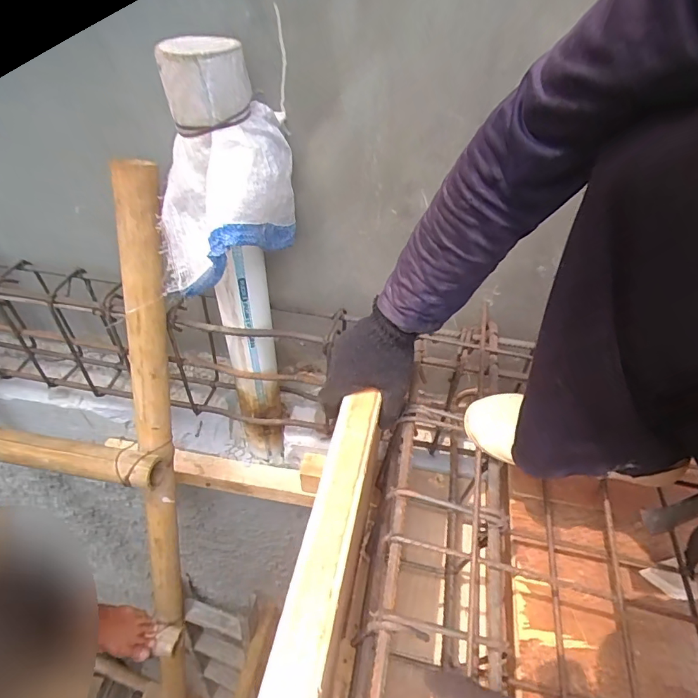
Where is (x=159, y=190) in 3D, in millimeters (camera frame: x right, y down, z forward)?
(-250, -209, 594)

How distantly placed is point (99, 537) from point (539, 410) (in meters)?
1.659

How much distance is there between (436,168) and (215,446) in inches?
27.37

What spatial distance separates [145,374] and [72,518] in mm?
1100

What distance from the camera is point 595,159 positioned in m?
0.303

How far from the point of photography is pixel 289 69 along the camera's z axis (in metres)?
0.529

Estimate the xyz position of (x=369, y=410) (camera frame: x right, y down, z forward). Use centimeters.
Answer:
(2.4, 7.2, 52.8)

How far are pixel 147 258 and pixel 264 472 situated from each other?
1.636 ft

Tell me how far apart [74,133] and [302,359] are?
20.85 inches

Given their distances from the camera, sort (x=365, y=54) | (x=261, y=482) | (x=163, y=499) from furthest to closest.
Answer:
1. (x=261, y=482)
2. (x=163, y=499)
3. (x=365, y=54)

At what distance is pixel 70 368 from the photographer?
1.001 m

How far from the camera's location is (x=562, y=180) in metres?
0.322

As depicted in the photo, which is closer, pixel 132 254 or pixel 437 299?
pixel 437 299

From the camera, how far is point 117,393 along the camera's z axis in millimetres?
899

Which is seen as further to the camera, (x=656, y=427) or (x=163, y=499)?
(x=163, y=499)

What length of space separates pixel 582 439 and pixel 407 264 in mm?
245

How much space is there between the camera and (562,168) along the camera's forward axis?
1.029ft

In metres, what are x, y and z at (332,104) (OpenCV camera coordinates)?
(-0.020, -0.306, 0.564)

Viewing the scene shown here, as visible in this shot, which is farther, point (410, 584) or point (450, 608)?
point (410, 584)

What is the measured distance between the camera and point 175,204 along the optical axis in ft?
1.790

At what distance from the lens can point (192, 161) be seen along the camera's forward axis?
51.3 cm

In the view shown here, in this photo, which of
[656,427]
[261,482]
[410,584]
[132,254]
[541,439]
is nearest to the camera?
[656,427]

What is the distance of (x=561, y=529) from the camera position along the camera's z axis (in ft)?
1.911
